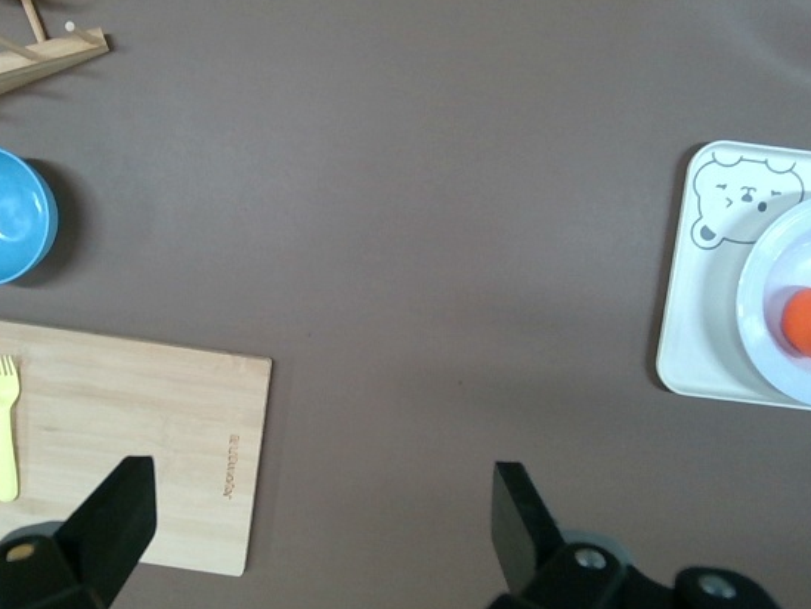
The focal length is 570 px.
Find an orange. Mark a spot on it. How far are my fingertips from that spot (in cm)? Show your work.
Where the fingertips would meet: pixel (324, 493), depth: about 16.4 cm
Orange: pixel (807, 308), depth: about 56.3 cm
Forward = object depth - fingertip depth = 56.3 - 16.4 = 39.9 cm
Right of the fingertips: about 45.4 cm
Down from the fingertips: about -3.1 cm
Total distance = sqrt(forward^2 + right^2 + down^2) = sqrt(39.9^2 + 45.4^2 + (-3.1)^2) = 60.5 cm
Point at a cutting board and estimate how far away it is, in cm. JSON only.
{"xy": [105, 399], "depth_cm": 59.7}
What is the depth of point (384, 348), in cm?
60.6
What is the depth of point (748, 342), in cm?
59.8
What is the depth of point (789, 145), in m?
0.590
